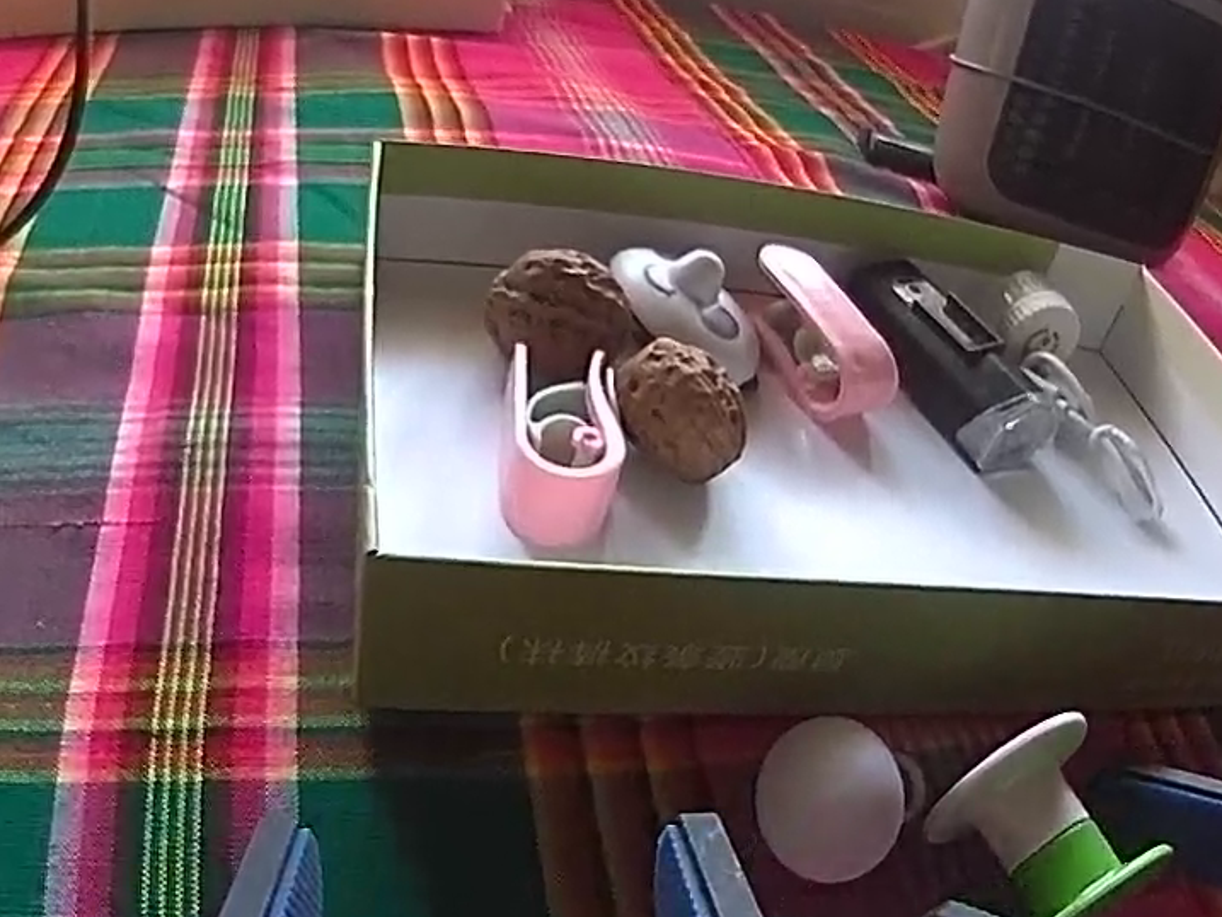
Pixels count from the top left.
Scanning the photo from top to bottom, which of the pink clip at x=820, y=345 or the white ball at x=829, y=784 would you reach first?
The pink clip
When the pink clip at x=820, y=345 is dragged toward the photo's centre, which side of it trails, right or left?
Right
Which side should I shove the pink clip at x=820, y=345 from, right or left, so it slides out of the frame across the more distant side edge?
Right
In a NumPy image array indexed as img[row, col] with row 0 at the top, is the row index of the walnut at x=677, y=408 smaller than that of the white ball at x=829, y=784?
Yes
